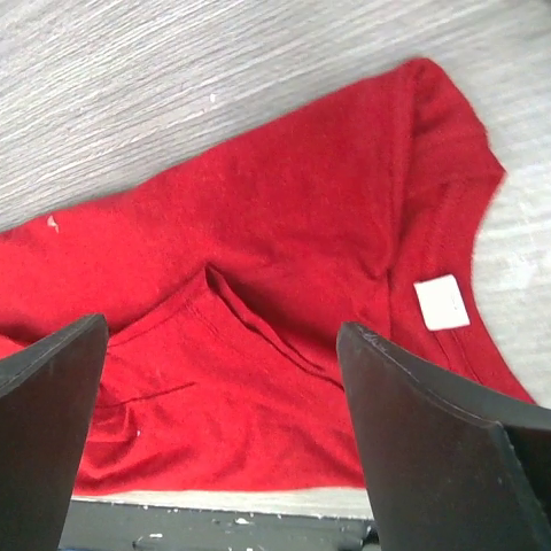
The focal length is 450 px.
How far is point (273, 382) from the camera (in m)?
0.284
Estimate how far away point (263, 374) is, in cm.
28.4
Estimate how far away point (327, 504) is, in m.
0.311
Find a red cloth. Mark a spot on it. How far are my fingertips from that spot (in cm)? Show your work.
Where the fingertips would meet: pixel (219, 329), depth ~ 14.9 cm
Red cloth: pixel (227, 269), depth ~ 27.7 cm
Ahead = object depth - fingertip depth = 27.7 - 14.9 = 12.8 cm
Right of the fingertips ~ 0.3 cm
Down from the fingertips ~ -2.1 cm
Distance = sqrt(ahead**2 + right**2 + down**2) = sqrt(12.8**2 + 0.3**2 + (-2.1)**2) = 13.0 cm
